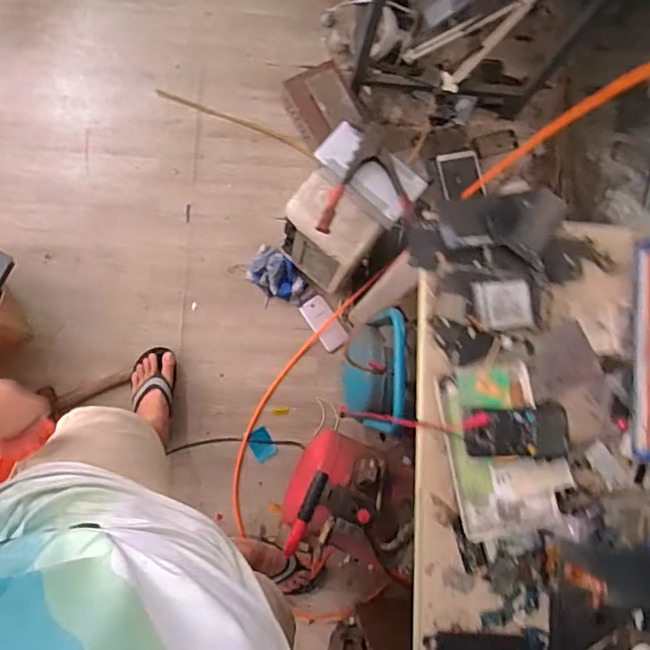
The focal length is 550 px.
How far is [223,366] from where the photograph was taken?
1423 mm

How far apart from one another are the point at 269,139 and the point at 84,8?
0.616 m

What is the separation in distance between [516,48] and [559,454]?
1367 millimetres

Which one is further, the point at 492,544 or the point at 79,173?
the point at 79,173

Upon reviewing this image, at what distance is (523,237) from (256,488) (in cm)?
93.1

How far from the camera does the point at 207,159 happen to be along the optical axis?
149.3 cm

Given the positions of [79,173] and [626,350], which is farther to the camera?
[79,173]

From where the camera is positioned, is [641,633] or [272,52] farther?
[272,52]

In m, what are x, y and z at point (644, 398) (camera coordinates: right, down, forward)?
(0.397, 0.091, 0.679)

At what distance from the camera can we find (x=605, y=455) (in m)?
0.721

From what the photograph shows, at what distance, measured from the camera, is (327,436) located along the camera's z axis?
1175mm

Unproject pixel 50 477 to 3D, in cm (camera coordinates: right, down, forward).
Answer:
(-26.3, 14.6, 52.2)

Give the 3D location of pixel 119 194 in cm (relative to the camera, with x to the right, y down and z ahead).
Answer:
(-54.5, -34.8, 145.0)

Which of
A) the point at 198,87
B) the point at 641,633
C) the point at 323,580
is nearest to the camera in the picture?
the point at 641,633

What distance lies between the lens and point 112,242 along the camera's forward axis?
1439mm

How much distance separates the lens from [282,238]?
143.9cm

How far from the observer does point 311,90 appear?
141.6 centimetres

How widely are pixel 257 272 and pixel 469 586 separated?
37.19 inches

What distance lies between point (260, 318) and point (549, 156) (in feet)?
3.158

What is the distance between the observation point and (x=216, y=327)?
1.432m

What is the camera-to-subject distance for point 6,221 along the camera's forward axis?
1403mm

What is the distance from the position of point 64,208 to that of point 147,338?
1.350 feet

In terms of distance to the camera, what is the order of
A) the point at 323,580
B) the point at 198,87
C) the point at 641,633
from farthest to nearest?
the point at 198,87 > the point at 323,580 > the point at 641,633
